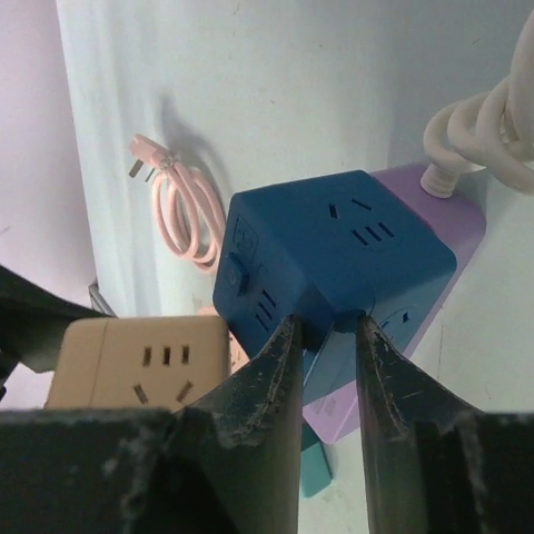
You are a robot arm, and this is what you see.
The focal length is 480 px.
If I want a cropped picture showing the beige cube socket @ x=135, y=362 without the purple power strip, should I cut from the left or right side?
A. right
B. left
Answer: A
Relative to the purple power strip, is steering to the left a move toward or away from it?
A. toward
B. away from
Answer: B
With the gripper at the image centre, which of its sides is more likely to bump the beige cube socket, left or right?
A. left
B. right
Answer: A
